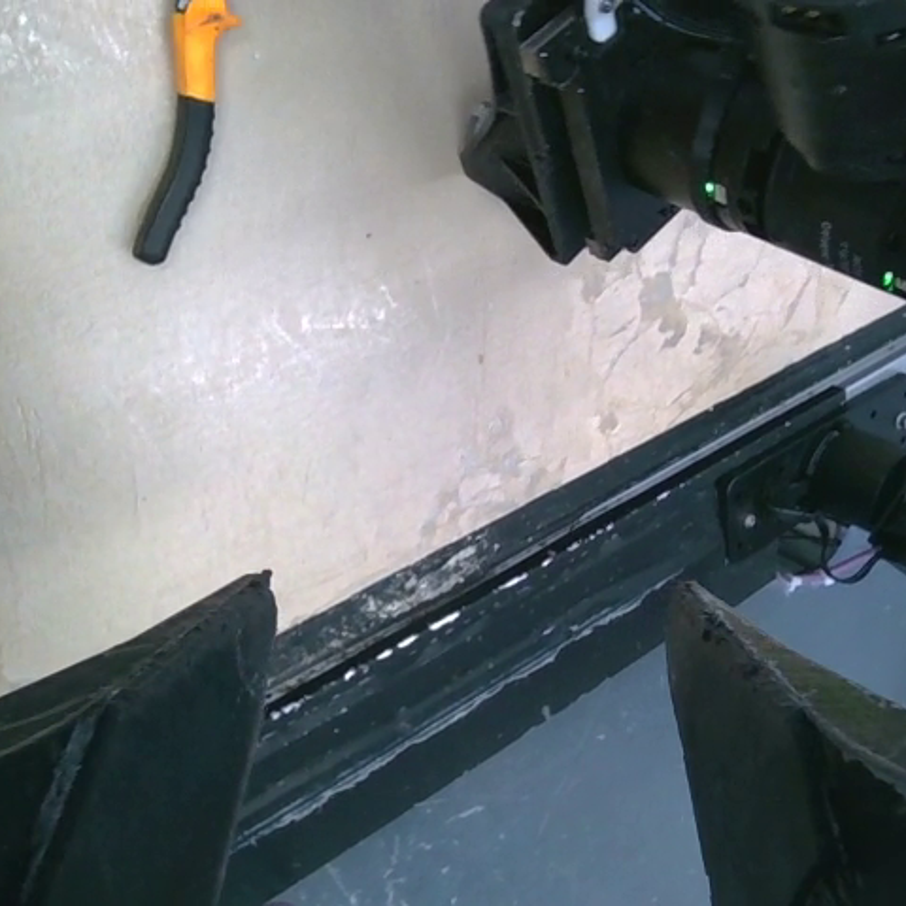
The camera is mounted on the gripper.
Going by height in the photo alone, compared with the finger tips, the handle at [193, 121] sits higher.
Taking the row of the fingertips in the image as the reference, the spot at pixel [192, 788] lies below it.
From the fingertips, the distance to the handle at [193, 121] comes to 21.7 centimetres.
